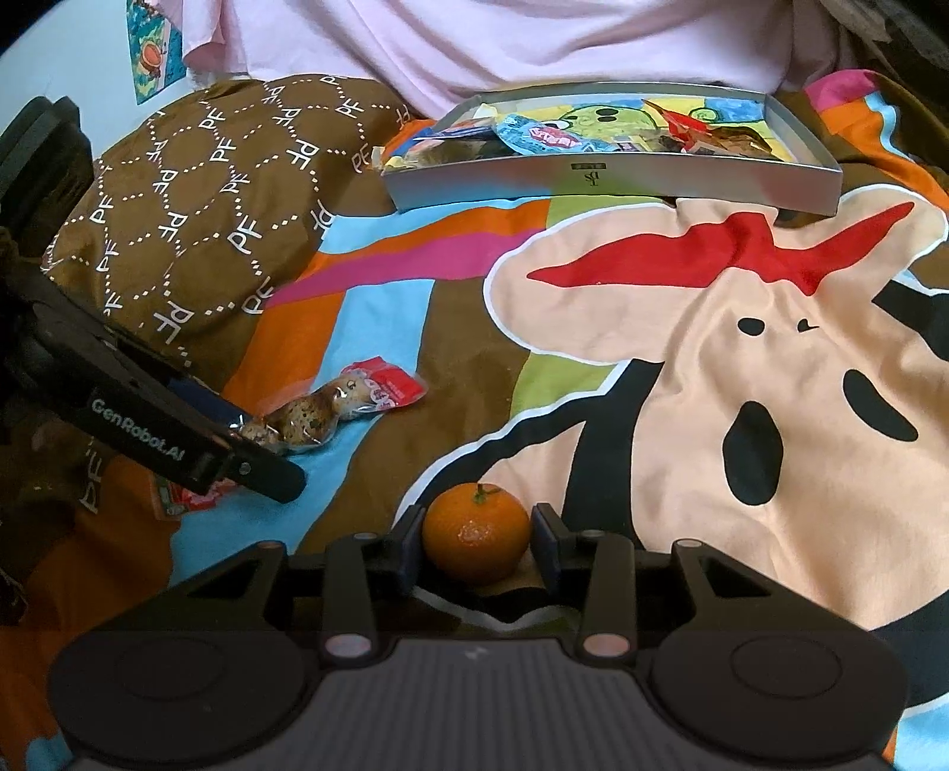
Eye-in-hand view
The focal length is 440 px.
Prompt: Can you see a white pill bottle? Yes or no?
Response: No.

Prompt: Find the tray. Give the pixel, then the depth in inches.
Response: [618, 177], 9.9 inches

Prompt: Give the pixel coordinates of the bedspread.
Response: [652, 415]

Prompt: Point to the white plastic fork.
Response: White plastic fork not found.

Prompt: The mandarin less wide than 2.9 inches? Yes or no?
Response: Yes.

